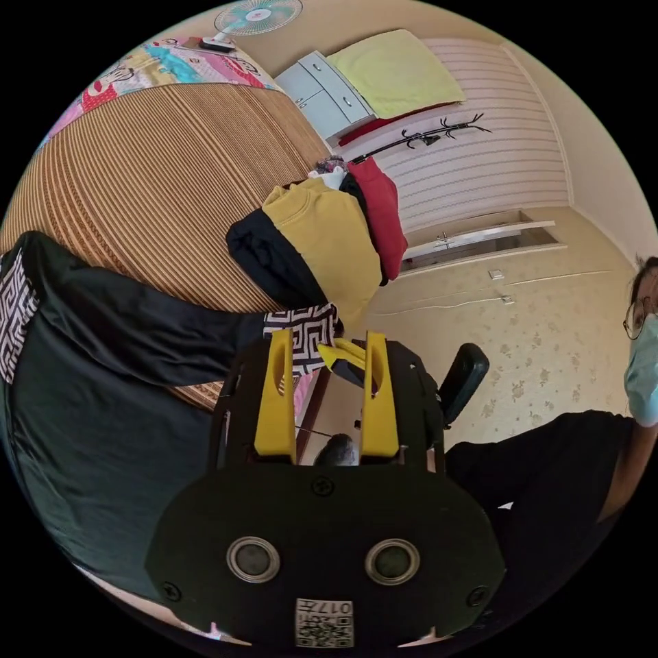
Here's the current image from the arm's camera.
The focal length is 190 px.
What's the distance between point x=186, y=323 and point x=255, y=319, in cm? 12.5 centimetres
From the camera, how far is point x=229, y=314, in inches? 12.6 inches
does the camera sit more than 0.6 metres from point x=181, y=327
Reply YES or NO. NO
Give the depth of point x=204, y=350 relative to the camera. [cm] 28.6 centimetres
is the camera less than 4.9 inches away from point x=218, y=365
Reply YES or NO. NO
